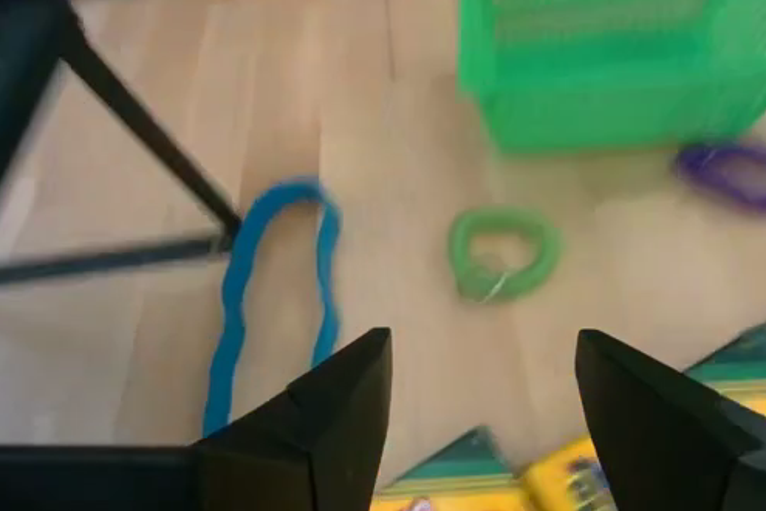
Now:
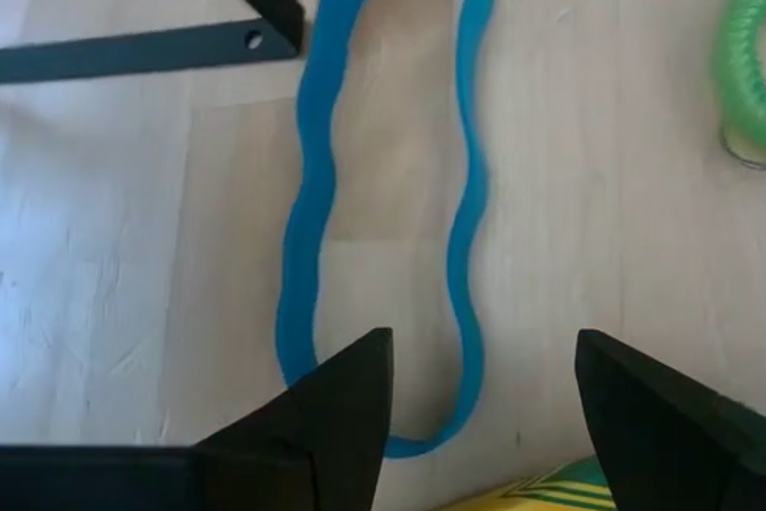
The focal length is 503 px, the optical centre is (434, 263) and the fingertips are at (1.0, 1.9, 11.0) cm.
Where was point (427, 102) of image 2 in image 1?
[300, 285]
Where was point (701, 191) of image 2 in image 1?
[451, 319]
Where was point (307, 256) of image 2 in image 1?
[224, 377]
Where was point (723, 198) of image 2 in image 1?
[461, 322]
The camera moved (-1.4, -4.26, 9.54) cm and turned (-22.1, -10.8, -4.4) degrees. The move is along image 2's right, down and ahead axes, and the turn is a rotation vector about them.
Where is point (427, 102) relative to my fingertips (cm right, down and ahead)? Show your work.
Match in image 1: (300, 285)
Lens distortion: small
With the camera's turn undone = (300, 285) rotated by (22.1, 10.8, 4.4) degrees = (400, 79)
Shift in x = 400 − 427 = -27 px
Pixels from centre = 400 − 434 = -34 px
Depth = (focal length × move right − pixels from centre × move ahead) ÷ shift = (503 × (-1.4) − (-34) × 9.54) ÷ (-27) = (-704.2 − (-324.36)) ÷ (-27) = -379.84 ÷ (-27) = 14.1 cm
Right of the camera = (x − centre x) × depth ÷ focal length = (427 − 434) × 14.1 ÷ 503 = -0.2 cm
Down from the camera = (y − centre y) × depth ÷ focal length = (102 − 263) × 14.1 ÷ 503 = -4.5 cm
From the fingertips = (right, down, depth) − fingertips = (-0.2, -4.5, 14.1) − (1.0, 1.9, 11.0) = (-1.2, -6.4, 3.1) cm
Is that point where the fingertips would close? no
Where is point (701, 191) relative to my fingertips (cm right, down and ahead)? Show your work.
Match in image 1: (451, 319)
Lens distortion: small
With the camera's turn undone = (451, 319) rotated by (22.1, 10.8, 4.4) degrees = (554, 125)
Shift in x = 554 − 701 = -147 px
Pixels from centre = 554 − 434 = 120 px
Depth = (focal length × move right − pixels from centre × move ahead) ÷ shift = (503 × (-1.4) − 120 × 9.54) ÷ (-147) = (-704.2 − 1144.8) ÷ (-147) = -1849 ÷ (-147) = 12.6 cm
Right of the camera = (x − centre x) × depth ÷ focal length = (701 − 434) × 12.6 ÷ 503 = 6.7 cm
Down from the camera = (y − centre y) × depth ÷ focal length = (191 − 263) × 12.6 ÷ 503 = -1.8 cm
From the fingertips = (right, down, depth) − fingertips = (6.7, -1.8, 12.6) − (1.0, 1.9, 11.0) = (5.7, -3.7, 1.6) cm
Is that point where the fingertips would close? no
